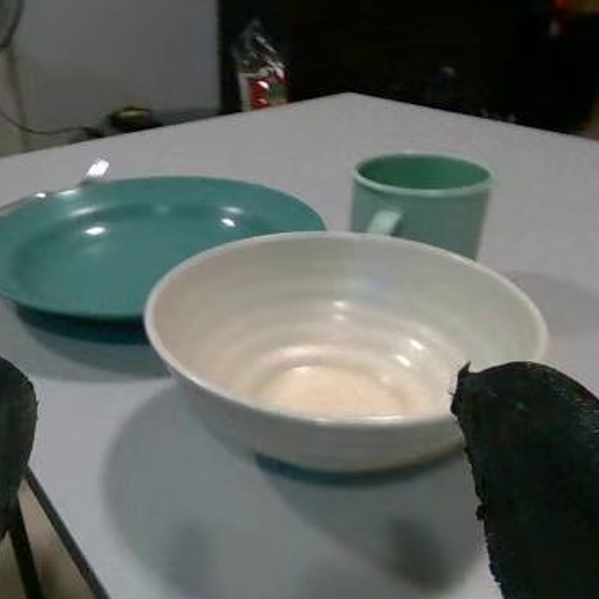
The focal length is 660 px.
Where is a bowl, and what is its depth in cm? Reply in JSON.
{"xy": [341, 339], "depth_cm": 31.7}
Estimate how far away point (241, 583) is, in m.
0.23
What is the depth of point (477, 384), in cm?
9.3
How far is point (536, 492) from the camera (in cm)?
7.7
